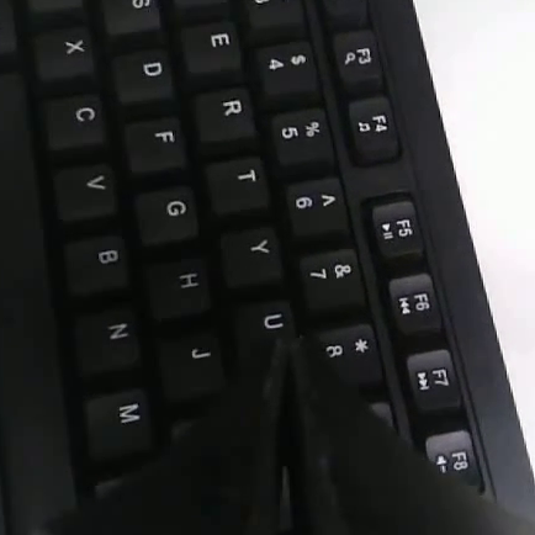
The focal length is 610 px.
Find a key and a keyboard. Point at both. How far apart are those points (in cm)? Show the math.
Key: pixel (250, 253), depth ≈ 15.3 cm
Keyboard: pixel (169, 173), depth ≈ 15.7 cm
Offset in the image plane ≈ 3.0 cm
Depth offset = 15.7 - 15.3 = 0.4 cm
Distance = √(offset in the image plane² + depth offset²) = √(3.0² + 0.4²) = 3.0 cm
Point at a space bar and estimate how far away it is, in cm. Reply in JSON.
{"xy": [12, 257], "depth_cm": 15.2}
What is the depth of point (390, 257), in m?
0.153
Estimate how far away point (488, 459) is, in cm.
14.8
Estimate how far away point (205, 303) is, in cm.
15.1
